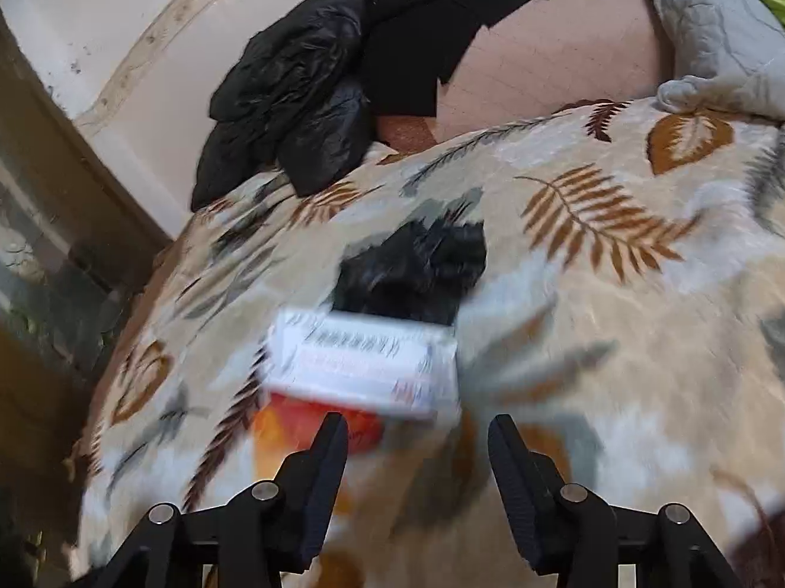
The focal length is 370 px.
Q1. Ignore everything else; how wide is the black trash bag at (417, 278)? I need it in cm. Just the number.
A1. 7.6

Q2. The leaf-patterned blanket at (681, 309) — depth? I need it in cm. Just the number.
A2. 18.2

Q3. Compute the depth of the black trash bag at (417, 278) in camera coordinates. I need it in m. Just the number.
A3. 0.190

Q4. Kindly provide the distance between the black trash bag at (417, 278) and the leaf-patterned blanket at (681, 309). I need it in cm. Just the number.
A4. 16.4

